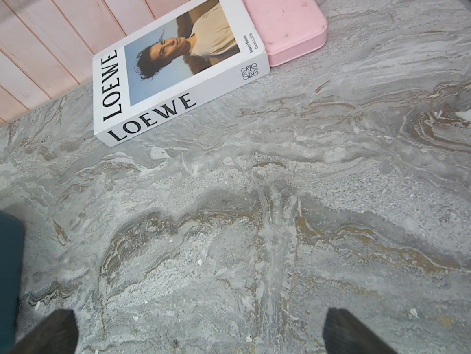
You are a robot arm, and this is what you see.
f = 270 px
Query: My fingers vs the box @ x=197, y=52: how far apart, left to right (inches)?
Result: 0.4in to the left, approximately.
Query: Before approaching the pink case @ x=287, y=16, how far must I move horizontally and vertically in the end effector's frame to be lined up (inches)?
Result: Go 4.5in to the right and 3.7in up.
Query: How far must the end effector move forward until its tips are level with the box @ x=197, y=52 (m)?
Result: Something like 0.369m.
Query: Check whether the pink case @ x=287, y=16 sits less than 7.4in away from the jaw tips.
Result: No.
